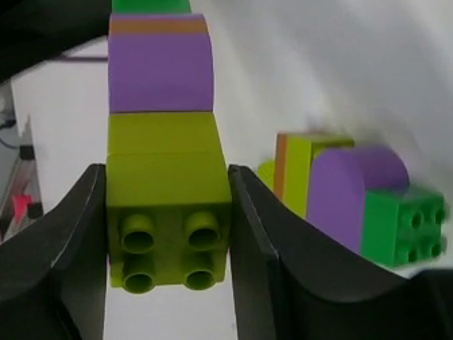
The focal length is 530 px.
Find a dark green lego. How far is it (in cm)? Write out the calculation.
Pixel: (403, 221)
Endpoints: (363, 224), (441, 227)
Size in the image = sqrt((441 - 363)^2 + (227 - 224)^2) = 78 px
Actual size ≈ 3.3 cm
Depth = focal length * actual size / size in the image = 530 * 3.3 / 78 = 22.4 cm
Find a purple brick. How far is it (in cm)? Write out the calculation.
Pixel: (161, 73)
Endpoints: (108, 73), (212, 73)
Size in the image = 212 - 108 = 104 px
Actual size ≈ 3.1 cm
Depth = focal length * actual size / size in the image = 530 * 3.1 / 104 = 15.8 cm
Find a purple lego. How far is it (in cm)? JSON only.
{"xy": [343, 174], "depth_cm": 25.9}
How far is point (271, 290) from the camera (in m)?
0.079
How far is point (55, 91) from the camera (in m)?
0.804
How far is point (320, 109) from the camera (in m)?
0.314
